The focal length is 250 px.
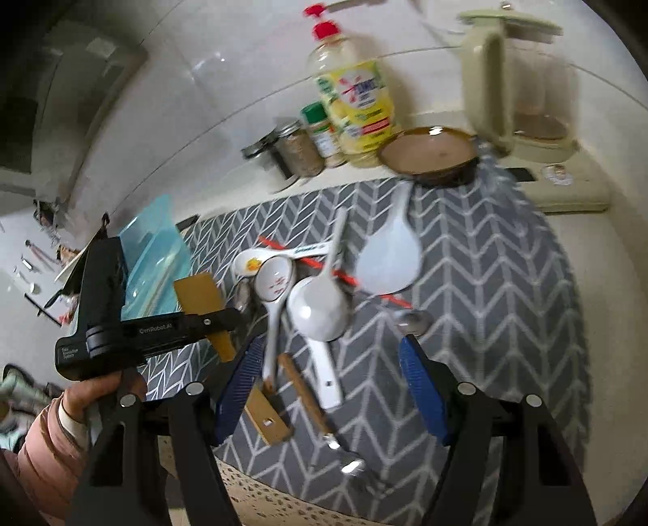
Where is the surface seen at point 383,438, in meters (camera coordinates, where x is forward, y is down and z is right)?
(0.144, 0.115, 0.038)

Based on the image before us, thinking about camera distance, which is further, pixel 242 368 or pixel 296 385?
pixel 296 385

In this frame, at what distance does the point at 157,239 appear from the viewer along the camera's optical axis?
11.22 inches

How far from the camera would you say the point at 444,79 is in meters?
0.271

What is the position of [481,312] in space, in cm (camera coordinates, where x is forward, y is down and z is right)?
(16.9, 3.0, 12.0)

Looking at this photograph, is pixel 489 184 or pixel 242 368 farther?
pixel 489 184

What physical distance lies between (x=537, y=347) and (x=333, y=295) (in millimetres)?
175

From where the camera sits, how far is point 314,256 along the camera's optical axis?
0.278 meters

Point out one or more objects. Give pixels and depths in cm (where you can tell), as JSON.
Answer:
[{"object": "white ladle", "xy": [320, 307], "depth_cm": 20.3}, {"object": "blue tray", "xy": [158, 259]}, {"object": "brown dish", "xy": [429, 153], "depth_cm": 29.8}, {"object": "soap bottle", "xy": [357, 104], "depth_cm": 27.1}, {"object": "kettle", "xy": [514, 81]}]

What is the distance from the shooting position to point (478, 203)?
23.1 cm

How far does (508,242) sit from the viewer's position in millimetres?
191

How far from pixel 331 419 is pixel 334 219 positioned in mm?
228

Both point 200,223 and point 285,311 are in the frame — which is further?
point 200,223

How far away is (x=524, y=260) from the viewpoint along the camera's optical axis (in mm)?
174

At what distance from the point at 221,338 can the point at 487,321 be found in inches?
9.13

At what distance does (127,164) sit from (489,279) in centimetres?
86.4

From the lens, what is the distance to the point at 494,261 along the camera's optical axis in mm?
188

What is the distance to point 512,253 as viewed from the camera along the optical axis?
18.3 cm
